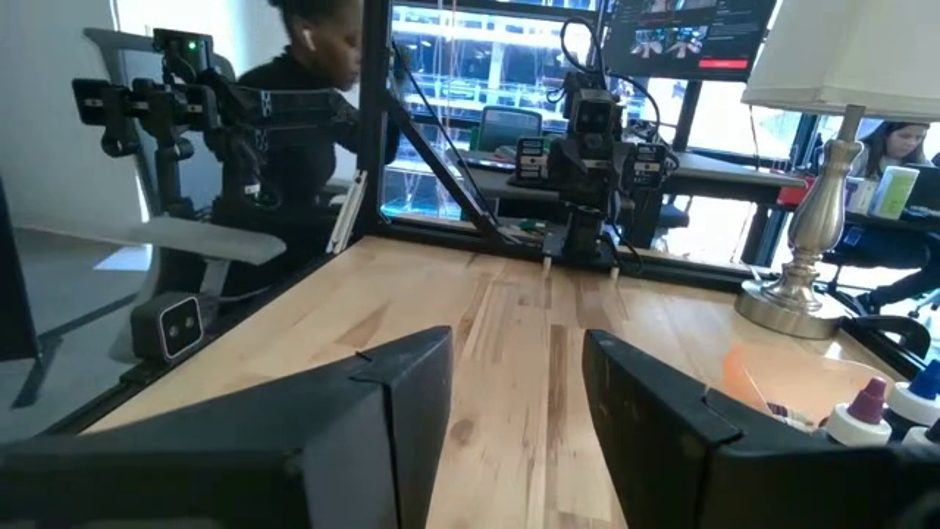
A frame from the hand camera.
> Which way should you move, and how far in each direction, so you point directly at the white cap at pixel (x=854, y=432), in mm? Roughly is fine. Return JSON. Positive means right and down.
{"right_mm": 203, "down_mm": 127}
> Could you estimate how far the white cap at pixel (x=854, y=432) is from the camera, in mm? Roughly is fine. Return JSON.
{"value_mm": 269}
